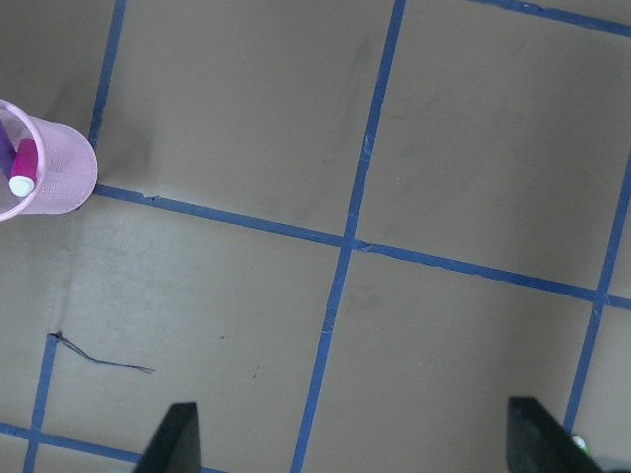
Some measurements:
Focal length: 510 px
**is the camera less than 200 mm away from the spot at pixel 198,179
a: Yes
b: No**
b

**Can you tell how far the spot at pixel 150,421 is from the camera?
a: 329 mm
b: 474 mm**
b

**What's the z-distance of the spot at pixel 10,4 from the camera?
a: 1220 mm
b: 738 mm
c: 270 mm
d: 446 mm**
d

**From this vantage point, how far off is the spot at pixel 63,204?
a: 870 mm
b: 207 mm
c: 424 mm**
c

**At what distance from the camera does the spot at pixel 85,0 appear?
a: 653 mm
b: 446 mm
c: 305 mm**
b

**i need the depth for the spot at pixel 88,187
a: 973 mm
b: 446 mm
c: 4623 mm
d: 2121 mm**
b

